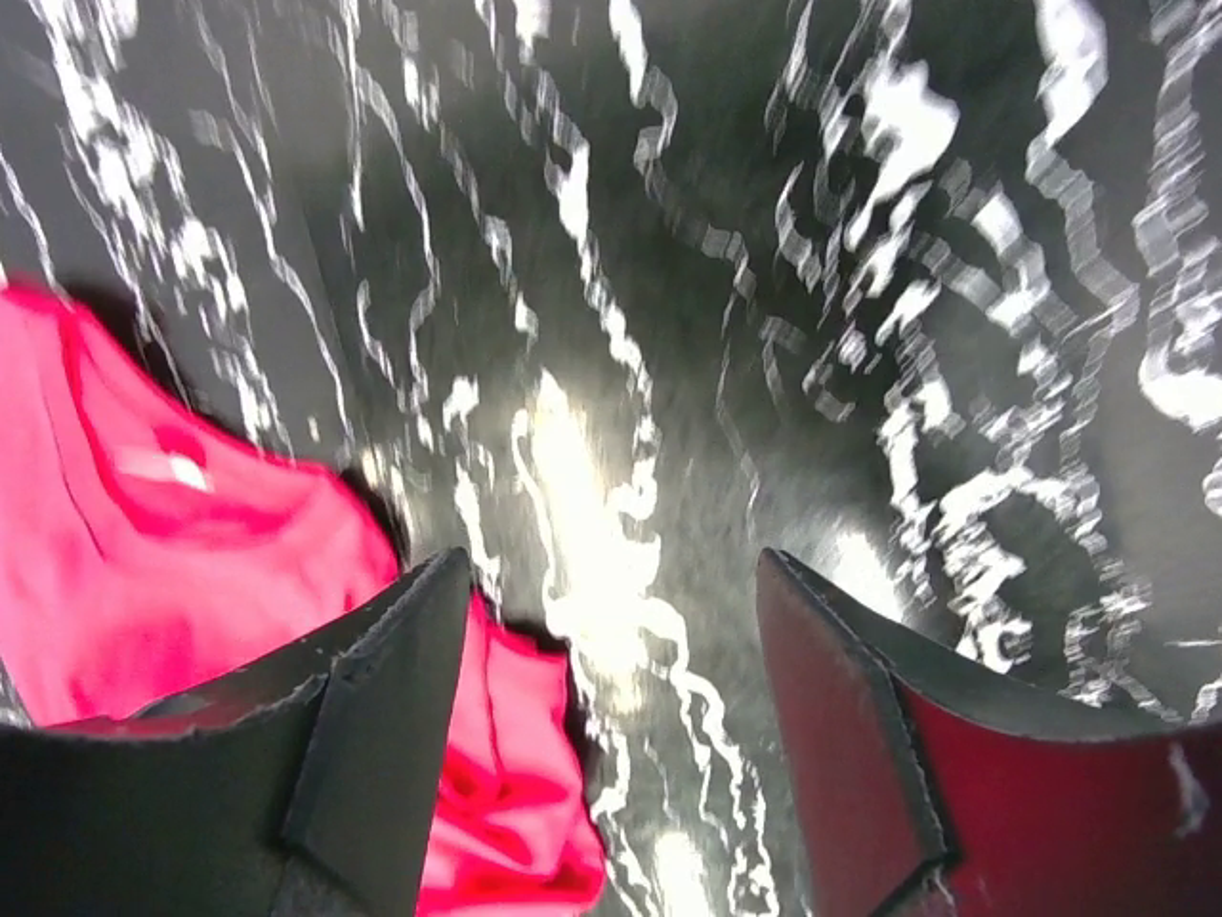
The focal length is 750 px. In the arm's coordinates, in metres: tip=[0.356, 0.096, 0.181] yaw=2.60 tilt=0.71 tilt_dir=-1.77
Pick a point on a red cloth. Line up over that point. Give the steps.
Red cloth: pixel (193, 549)
Going straight down, the gripper lands at: (728, 430)
Offset right in the image ≈ -0.261 m
Offset up in the image ≈ -0.065 m
Image right, in the arm's axes = (cos(yaw), sin(yaw)) = (cos(2.60), sin(2.60)) = (-0.857, 0.516)
Image up, in the arm's axes = (-sin(yaw), cos(yaw)) = (-0.516, -0.857)
Move = offset right * image right + offset up * image up = -0.261 * (-0.857, 0.516) + (-0.065) * (-0.516, -0.857) = (0.257, -0.079) m
New position = tip + move = (0.356, 0.096) + (0.257, -0.079) = (0.613, 0.017) m
Length of the move = sqrt(0.257^2 + (-0.079)^2) = 0.269 m
Lined up to begin with (within 0.02 m)? 0.269 >= 0.02, so no
